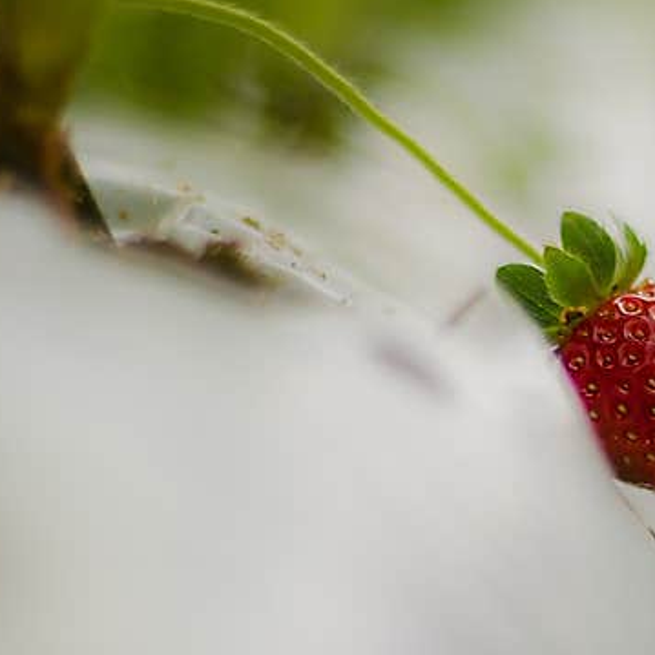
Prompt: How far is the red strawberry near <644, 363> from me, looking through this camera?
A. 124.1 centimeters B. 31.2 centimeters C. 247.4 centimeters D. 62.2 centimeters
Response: B.

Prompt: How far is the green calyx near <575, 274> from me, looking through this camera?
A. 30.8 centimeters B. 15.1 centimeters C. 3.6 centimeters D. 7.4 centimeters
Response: A.

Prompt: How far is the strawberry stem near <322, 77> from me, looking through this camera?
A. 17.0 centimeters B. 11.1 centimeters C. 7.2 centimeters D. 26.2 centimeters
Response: D.

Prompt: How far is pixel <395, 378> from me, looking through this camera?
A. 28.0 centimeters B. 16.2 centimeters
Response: A.

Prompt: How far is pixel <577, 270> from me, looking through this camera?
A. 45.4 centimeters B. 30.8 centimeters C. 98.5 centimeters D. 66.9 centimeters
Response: B.

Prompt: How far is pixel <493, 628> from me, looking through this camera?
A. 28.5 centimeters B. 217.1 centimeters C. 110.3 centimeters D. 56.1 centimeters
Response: A.

